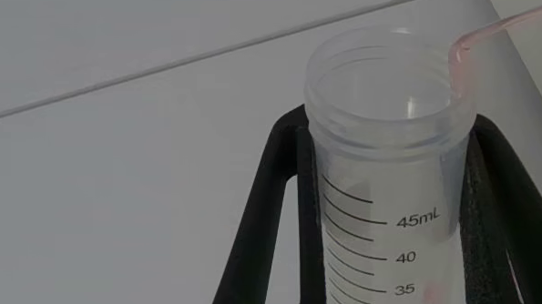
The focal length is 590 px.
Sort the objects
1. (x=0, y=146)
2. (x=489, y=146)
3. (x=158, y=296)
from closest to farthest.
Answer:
(x=489, y=146) < (x=158, y=296) < (x=0, y=146)

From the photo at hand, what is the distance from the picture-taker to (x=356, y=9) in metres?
0.412

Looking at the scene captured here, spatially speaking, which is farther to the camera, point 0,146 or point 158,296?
point 0,146

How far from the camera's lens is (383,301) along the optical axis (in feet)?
0.414

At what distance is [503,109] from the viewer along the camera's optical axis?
1.291ft

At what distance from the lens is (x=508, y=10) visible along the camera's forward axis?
0.390m

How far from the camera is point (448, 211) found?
0.118 m

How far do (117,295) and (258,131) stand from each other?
12.8cm

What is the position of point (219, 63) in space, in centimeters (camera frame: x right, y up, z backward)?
(-3.3, 6.0, -40.0)

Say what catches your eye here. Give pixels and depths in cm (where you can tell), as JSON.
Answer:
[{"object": "graduated test tube", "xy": [392, 209], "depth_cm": 11.4}, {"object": "thin pink thread", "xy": [528, 12]}]

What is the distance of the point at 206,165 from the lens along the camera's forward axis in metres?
0.375

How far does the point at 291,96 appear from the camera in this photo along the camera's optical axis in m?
0.389

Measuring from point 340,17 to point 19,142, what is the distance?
224 mm

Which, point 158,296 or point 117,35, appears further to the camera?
point 117,35

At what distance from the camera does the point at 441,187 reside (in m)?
0.113

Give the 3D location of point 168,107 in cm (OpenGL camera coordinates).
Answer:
(-6.5, 2.9, -39.0)

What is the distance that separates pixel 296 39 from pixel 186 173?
11.8cm

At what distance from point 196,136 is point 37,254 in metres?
0.114
